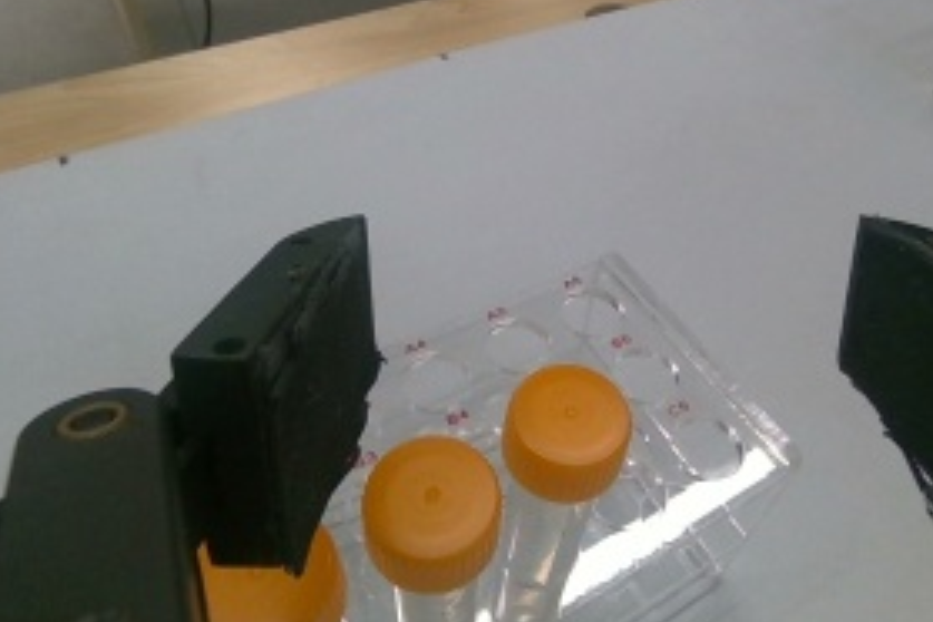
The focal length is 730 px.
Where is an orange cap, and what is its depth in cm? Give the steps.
Pixel: (566, 416)
Opposite edges: (549, 499), (582, 370)
Apparent span = √((582 − 549)² + (499 − 370)²) = 133 px
Real span ≈ 2.2 cm
Distance = focal length × real span ÷ apparent span = 730 × 2.2 ÷ 133 = 12.1 cm
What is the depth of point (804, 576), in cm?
22.5
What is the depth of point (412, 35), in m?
0.476
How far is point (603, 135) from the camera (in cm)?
37.9
